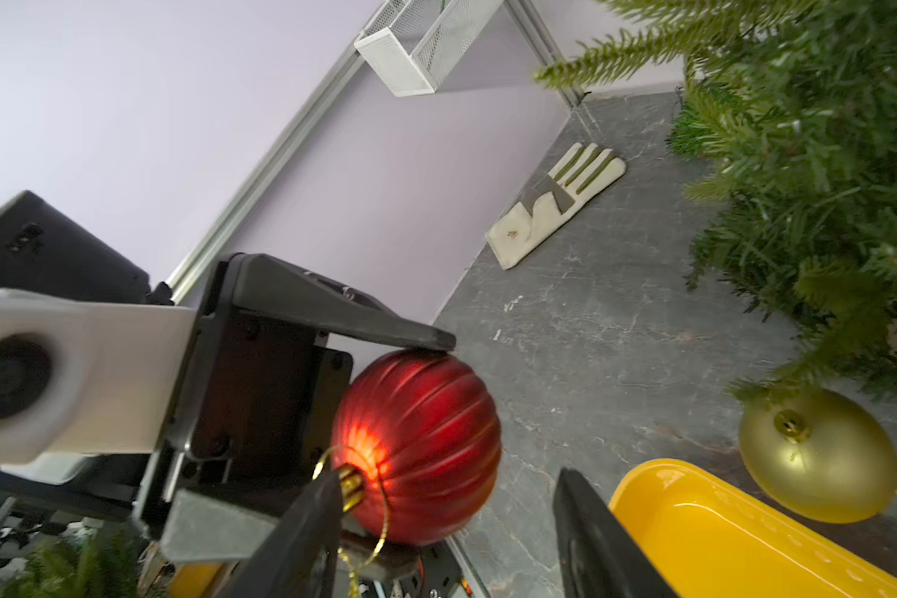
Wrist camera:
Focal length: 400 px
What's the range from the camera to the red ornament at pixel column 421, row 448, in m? 0.108m.
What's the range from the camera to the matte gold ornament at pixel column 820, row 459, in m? 0.173m.
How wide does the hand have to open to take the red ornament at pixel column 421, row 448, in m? 0.050m.
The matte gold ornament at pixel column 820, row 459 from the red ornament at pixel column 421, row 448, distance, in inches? 7.3in.
